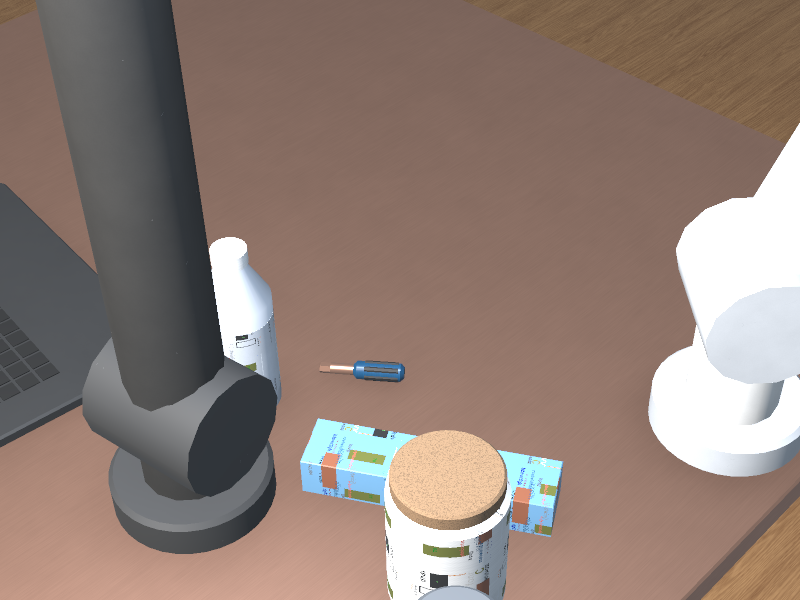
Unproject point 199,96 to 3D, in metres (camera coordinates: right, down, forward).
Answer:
(-0.233, -0.236, 1.507)

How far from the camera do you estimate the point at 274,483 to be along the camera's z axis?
1043 mm

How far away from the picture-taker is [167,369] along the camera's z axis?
35.90 inches

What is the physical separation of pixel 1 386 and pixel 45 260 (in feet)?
0.568

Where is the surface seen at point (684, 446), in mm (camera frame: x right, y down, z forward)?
(232, 119, 1060)

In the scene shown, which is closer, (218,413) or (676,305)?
(218,413)

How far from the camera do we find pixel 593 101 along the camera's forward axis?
1.488 metres

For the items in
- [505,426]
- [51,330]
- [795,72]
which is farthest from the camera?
[795,72]

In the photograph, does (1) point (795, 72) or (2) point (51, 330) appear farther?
(1) point (795, 72)

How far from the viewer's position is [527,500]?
0.999 meters

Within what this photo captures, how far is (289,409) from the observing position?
1126mm

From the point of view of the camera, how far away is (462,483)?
889mm

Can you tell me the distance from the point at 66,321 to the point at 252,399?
1.010 feet

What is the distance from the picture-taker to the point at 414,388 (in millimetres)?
1143

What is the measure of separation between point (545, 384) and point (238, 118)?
531mm

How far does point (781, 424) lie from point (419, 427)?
0.978ft

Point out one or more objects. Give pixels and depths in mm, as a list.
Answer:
- jar (446, 516): 868 mm

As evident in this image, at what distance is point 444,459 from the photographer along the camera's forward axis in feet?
2.970
